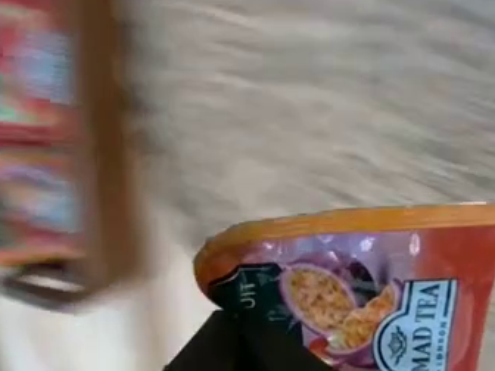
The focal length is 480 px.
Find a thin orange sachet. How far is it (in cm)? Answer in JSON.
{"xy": [370, 280], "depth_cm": 10.5}
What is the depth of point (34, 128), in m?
0.24
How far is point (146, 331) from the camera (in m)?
0.31
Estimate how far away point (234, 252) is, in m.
0.10
